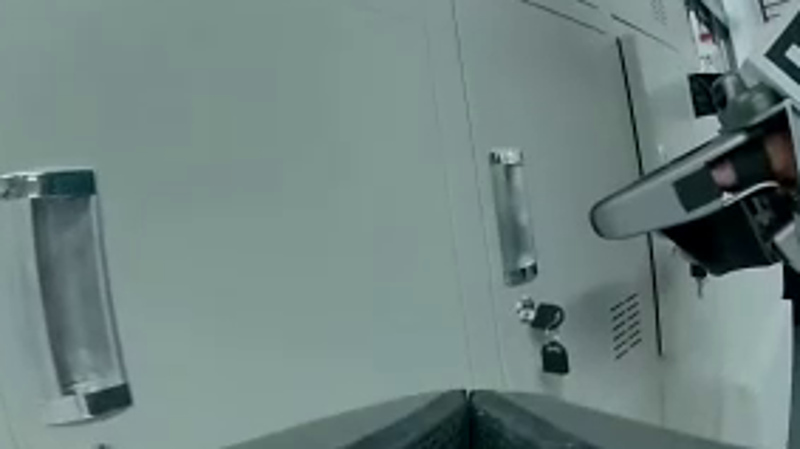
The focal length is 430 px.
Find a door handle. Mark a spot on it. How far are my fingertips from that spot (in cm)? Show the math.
Where the fingertips would meet: at (494, 382), depth ≈ 11.0 cm
Door handle: at (504, 165), depth ≈ 34.9 cm
Ahead = object depth - fingertip depth = 34.9 - 11.0 = 23.9 cm
Right of the fingertips ≈ 2.5 cm
Down from the fingertips ≈ -7.1 cm
Total distance = √(ahead² + right² + down²) = √(23.9² + 2.5² + (-7.1)²) = 25.1 cm
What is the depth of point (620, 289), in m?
0.461
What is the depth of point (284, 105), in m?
0.228
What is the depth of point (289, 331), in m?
0.214
